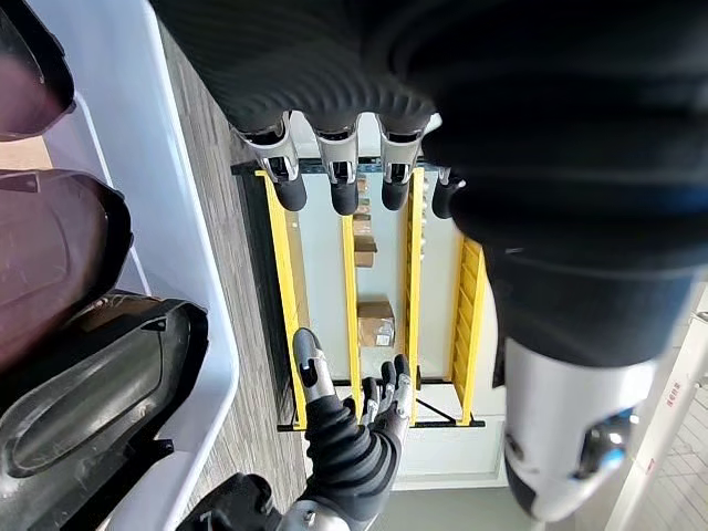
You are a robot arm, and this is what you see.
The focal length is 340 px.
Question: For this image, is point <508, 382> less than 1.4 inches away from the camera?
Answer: Nope

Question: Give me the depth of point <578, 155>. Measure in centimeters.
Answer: Around 5 centimeters

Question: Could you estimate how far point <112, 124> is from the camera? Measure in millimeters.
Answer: Around 297 millimeters

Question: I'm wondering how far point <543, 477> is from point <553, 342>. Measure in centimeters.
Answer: Around 3 centimeters

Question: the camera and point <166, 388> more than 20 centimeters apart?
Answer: Yep

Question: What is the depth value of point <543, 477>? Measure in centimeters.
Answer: Around 7 centimeters

